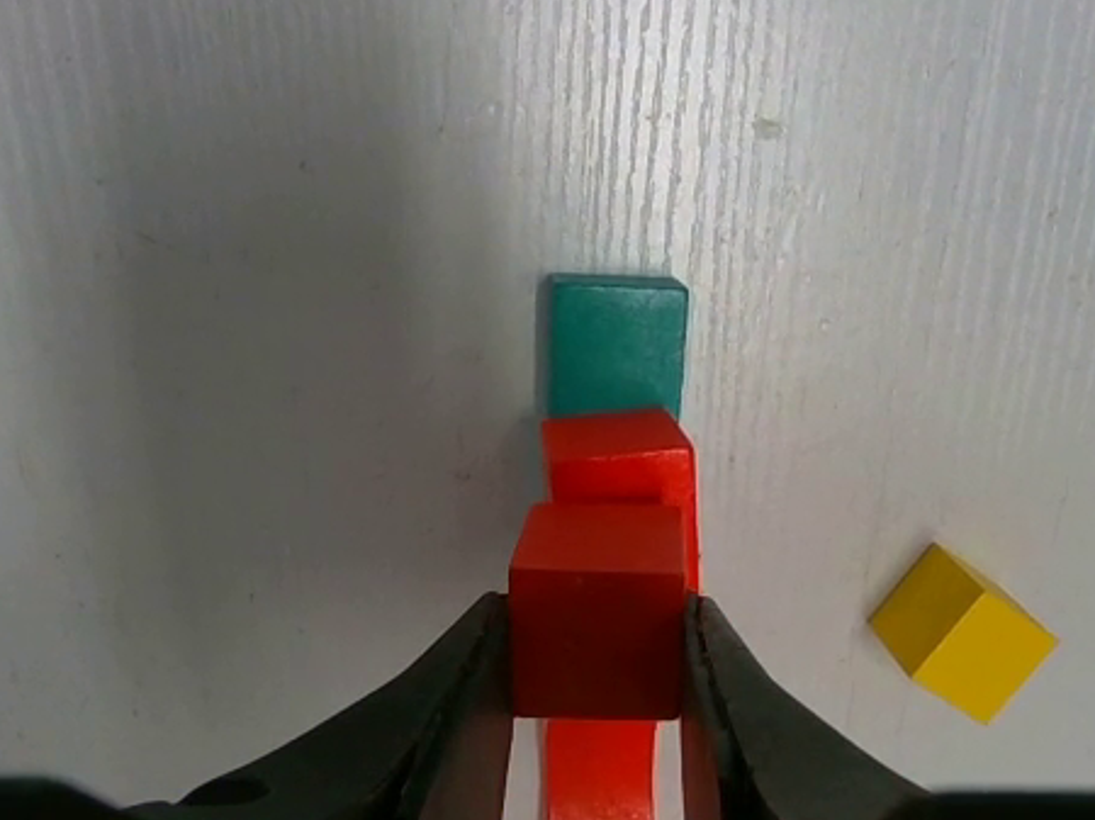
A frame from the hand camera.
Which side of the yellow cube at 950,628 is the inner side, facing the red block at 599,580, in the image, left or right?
left

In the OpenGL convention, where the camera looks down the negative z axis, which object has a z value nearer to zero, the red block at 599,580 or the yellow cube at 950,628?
the red block

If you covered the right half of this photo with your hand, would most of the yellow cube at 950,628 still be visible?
no

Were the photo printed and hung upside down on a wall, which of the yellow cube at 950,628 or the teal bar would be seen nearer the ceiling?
the yellow cube

